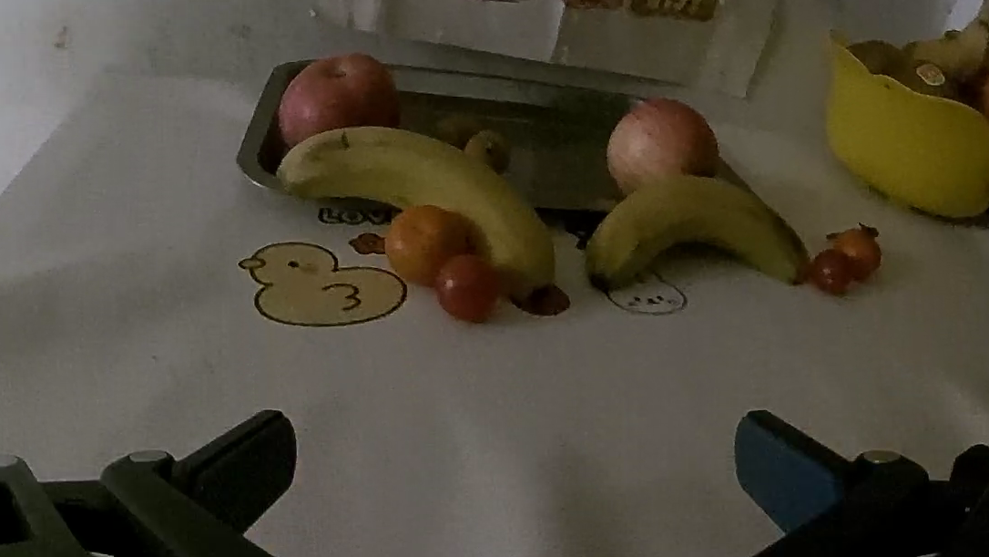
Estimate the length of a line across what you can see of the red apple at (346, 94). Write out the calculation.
Physical size ≈ 6.6 cm
Opposite edges: (277, 108), (394, 85)
Apparent size = √((394 − 277)² + (108 − 85)²) = 119 px
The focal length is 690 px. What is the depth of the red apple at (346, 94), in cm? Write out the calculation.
Depth = focal length × physical size / apparent size = 690 × 6.6 / 119 = 38.3 cm
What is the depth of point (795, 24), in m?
0.553
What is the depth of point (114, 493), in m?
0.079
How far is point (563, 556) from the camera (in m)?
0.186
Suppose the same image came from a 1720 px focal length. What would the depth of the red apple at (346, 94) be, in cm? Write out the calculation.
Depth = focal length × physical size / apparent size = 1720 × 6.6 / 119 = 95.4 cm
